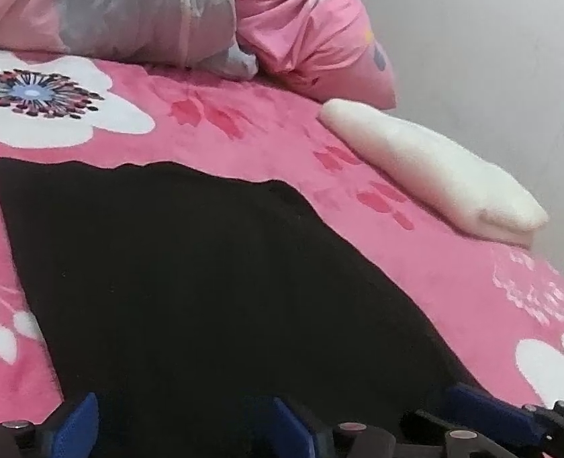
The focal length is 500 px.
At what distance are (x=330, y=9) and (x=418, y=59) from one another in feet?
3.263

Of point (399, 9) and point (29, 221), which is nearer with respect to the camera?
point (29, 221)

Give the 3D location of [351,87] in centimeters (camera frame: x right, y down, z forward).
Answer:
(12.5, -24.3, 84.3)

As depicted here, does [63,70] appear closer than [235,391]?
No

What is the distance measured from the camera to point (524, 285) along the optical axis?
0.498 meters

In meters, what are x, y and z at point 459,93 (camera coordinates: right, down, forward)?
(0.594, -0.447, 1.546)

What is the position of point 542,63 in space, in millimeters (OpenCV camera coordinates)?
(799, -504, 1310)

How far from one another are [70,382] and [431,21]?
1770 mm

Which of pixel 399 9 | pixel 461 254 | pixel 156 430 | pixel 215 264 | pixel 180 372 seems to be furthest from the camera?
pixel 399 9

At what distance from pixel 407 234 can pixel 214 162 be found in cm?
19.3

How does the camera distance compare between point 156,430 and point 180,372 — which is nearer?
point 156,430

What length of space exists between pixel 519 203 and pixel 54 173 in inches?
22.10

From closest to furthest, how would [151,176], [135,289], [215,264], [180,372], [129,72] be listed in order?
[180,372]
[135,289]
[215,264]
[151,176]
[129,72]

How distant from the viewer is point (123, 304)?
0.210 meters

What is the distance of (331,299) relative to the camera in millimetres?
277

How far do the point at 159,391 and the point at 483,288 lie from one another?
0.343 meters

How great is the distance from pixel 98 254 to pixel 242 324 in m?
0.078

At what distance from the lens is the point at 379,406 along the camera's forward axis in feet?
0.716

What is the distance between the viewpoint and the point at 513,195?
622 millimetres

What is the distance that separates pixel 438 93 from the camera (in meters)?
1.614

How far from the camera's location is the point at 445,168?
1.888ft

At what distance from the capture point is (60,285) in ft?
0.677

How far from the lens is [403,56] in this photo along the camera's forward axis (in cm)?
172.5
